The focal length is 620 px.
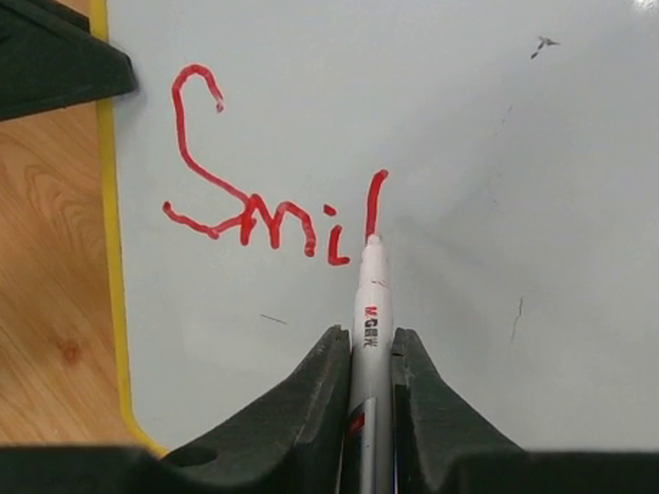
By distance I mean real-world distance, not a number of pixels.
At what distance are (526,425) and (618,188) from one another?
10.0 cm

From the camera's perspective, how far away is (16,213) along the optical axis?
1.360ft

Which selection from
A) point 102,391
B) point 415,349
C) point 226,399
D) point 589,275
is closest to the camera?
point 415,349

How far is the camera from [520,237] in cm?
18.8

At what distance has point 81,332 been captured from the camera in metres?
0.38

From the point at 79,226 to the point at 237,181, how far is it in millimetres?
226

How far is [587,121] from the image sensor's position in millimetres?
165

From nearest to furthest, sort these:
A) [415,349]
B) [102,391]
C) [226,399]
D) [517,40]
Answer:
[415,349], [517,40], [226,399], [102,391]

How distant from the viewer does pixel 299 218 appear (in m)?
0.21

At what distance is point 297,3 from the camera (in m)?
0.18

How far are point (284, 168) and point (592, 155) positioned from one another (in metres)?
0.10

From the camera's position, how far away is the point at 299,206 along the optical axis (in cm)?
21.3

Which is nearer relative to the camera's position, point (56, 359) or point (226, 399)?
point (226, 399)

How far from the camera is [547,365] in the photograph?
20.7 cm

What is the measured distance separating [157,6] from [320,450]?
0.512 ft

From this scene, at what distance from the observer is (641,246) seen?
0.17 metres

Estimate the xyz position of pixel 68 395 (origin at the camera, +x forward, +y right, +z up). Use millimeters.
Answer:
(362, -146, -84)

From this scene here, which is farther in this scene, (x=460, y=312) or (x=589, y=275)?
(x=460, y=312)

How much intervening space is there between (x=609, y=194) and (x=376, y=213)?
0.07 m

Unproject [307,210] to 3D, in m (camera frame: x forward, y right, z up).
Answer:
(0.212, -0.007, 0.012)

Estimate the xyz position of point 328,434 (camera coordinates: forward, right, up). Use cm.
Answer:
(9.6, 0.0, -2.9)

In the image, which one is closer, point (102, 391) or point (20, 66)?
point (20, 66)
